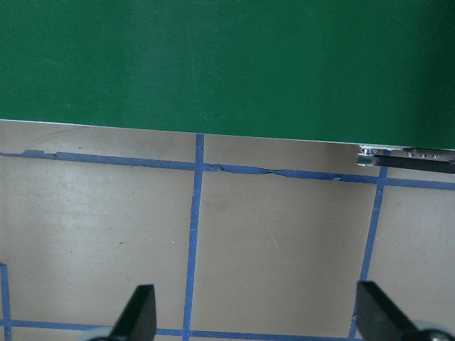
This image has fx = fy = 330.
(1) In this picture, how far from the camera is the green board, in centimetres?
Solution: 32.9 cm
